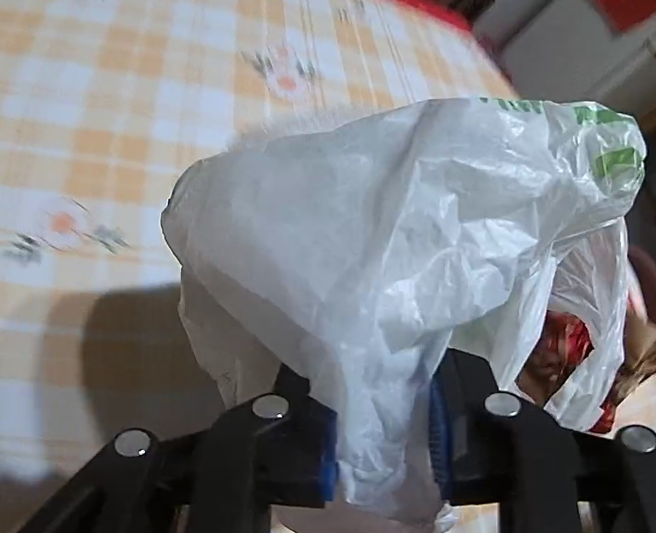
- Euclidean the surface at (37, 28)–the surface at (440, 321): 33.6 centimeters.
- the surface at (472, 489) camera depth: 6.7 centimeters.
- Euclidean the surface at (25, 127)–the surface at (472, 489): 28.3 centimeters.
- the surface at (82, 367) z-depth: 19.0 centimeters.
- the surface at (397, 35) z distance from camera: 46.3 centimeters.
